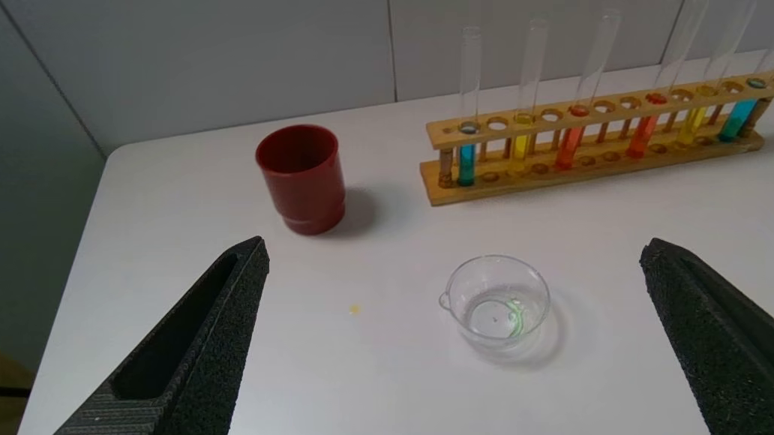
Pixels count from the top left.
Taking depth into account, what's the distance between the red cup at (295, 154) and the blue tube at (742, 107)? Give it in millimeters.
~496 millimeters.
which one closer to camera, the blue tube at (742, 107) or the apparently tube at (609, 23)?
The blue tube.
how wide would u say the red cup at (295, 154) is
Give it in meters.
~0.072 meters.
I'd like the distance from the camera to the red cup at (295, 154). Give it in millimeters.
~516 millimeters.
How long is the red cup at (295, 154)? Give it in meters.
~0.112 meters.
